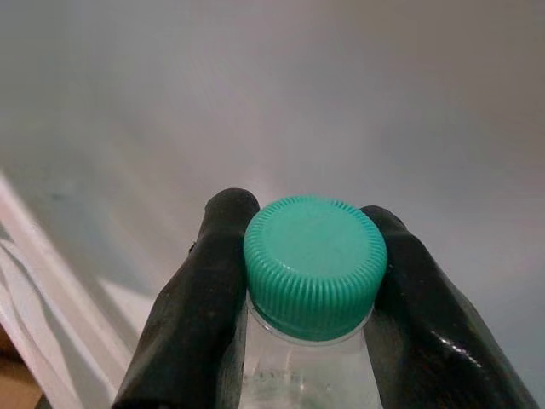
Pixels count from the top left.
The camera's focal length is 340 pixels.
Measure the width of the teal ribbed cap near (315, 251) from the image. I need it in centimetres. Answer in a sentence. The width across the teal ribbed cap near (315, 251) works out to 2.8 centimetres.
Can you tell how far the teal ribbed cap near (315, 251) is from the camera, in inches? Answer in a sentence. The depth of the teal ribbed cap near (315, 251) is 2.7 inches.
